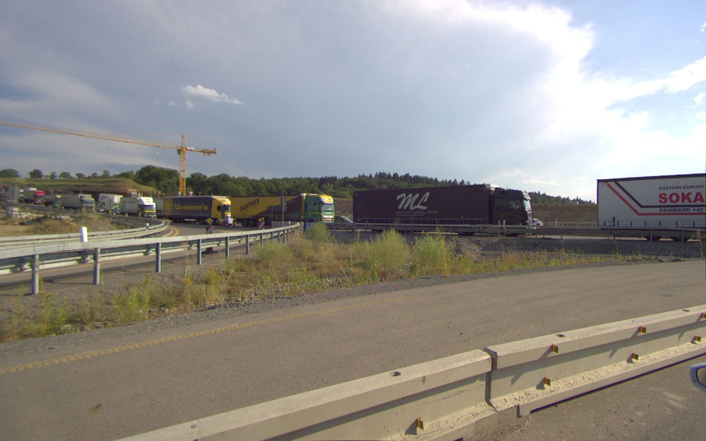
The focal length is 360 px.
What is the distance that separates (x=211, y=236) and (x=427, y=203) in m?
21.5

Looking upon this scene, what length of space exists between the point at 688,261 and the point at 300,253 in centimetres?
1528

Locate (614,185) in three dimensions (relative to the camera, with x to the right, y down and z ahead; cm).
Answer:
(1730, -243, 2424)

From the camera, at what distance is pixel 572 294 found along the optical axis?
22.8 ft

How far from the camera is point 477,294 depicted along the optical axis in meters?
6.77

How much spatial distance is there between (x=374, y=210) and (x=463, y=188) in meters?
9.17

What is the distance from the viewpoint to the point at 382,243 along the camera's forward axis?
13.8 m

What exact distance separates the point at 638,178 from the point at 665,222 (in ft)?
14.0

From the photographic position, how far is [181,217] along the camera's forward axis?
57.0m

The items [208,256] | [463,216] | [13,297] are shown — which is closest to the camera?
[13,297]

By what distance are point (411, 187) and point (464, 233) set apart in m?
7.58

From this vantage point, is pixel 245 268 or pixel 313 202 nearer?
pixel 245 268

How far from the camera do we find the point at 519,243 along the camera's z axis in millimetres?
22286

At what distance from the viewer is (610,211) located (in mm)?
24395

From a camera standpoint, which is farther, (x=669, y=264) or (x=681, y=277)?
(x=669, y=264)

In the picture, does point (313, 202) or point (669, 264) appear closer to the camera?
point (669, 264)

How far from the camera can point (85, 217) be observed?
45.7 metres

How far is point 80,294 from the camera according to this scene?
7.61 meters

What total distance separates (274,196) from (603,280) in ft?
128

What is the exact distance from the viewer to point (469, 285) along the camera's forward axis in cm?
757

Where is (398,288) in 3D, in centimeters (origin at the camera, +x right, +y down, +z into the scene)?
(84, 124, 716)

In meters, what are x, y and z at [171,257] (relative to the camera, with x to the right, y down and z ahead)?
(-6.56, 1.17, 12.89)

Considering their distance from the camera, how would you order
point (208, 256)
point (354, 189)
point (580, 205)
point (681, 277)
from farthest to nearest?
point (580, 205), point (354, 189), point (208, 256), point (681, 277)
